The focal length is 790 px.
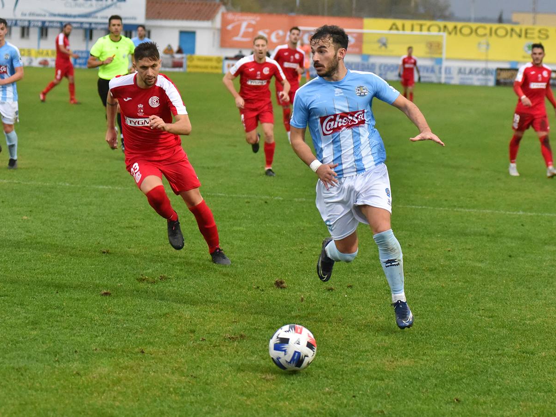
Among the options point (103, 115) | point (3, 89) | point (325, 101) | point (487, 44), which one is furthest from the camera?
point (487, 44)

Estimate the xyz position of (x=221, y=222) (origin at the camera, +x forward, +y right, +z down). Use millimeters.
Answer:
(9559, -690, 172)

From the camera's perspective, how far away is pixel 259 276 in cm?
714

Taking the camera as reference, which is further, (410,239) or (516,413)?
(410,239)

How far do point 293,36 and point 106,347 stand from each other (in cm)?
1299

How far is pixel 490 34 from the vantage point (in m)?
57.0

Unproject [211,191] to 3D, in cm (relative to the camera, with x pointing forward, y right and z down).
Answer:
(1180, -100, -25)

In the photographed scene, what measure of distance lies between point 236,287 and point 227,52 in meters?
55.4

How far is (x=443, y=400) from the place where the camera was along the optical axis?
4.49 metres

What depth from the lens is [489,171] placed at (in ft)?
49.8

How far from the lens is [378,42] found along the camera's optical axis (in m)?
52.4

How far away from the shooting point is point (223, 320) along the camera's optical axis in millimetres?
5810

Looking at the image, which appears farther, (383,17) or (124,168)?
(383,17)

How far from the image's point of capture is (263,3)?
6537 centimetres

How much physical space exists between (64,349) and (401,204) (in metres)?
7.23

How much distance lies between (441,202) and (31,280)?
6.84 meters

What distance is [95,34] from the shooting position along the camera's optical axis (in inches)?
2416

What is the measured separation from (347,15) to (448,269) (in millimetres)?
54039

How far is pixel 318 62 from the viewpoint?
229 inches

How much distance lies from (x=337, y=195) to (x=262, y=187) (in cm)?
635

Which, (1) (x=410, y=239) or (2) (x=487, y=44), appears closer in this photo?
(1) (x=410, y=239)

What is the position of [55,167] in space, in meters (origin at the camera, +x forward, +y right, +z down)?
(13.38, -3.79, -0.69)

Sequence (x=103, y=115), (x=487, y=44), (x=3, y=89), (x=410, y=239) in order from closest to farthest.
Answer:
(x=410, y=239) < (x=3, y=89) < (x=103, y=115) < (x=487, y=44)
